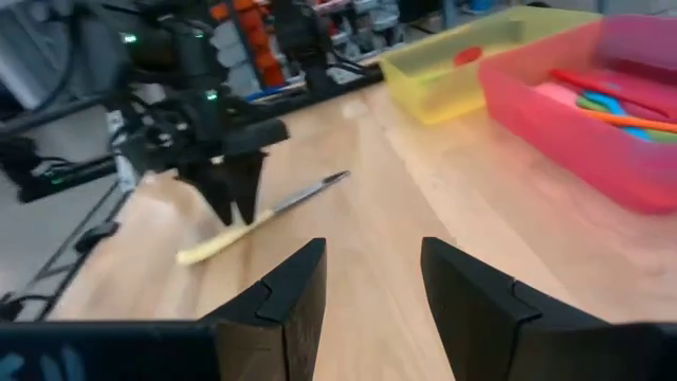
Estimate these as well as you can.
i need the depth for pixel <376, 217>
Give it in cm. The depth is 34.2cm.
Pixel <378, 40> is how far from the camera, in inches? 83.2in from the camera.
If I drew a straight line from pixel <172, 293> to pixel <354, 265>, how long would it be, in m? Approximately 0.185m.
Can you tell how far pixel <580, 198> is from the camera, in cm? Roughly 28.7cm.
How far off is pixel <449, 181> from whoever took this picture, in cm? About 35.6cm from the camera.
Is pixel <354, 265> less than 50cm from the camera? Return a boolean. true
